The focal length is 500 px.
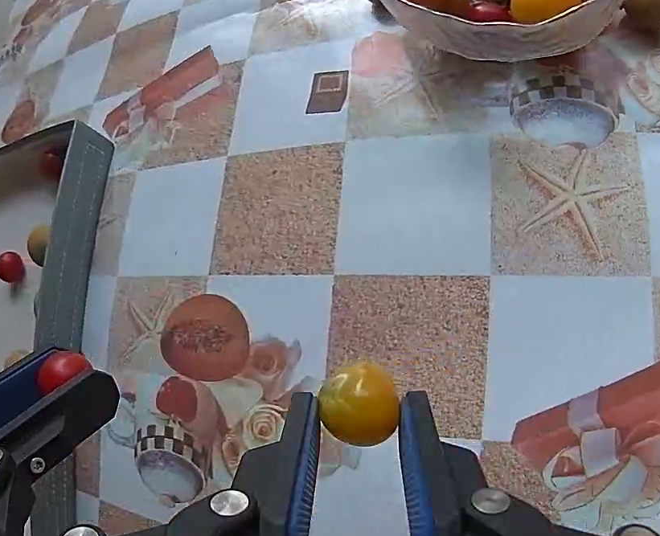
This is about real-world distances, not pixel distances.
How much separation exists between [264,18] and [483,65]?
13.6 cm

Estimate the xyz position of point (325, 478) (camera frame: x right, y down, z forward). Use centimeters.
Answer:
(-0.2, 8.6, 18.9)

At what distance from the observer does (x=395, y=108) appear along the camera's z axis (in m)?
0.218

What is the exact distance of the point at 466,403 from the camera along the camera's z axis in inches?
6.93

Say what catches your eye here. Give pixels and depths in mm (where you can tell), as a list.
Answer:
- round yellow cherry tomato [361, 403]: 112 mm
- clear glass bowl [417, 18]

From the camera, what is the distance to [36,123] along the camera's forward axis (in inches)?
13.43

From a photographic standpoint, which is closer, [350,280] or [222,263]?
[350,280]

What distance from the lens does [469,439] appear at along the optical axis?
172mm

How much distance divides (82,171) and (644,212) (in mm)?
289

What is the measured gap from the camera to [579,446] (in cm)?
15.6

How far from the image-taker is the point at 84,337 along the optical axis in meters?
0.259

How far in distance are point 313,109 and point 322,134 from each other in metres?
0.016

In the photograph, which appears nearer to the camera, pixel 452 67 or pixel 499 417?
pixel 499 417

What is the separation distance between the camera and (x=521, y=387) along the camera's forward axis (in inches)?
6.68

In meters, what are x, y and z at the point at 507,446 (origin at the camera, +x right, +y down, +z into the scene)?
(0.065, 0.066, 0.166)

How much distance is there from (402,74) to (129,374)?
0.203 m

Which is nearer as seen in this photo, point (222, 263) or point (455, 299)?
point (455, 299)

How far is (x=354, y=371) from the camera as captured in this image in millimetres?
119
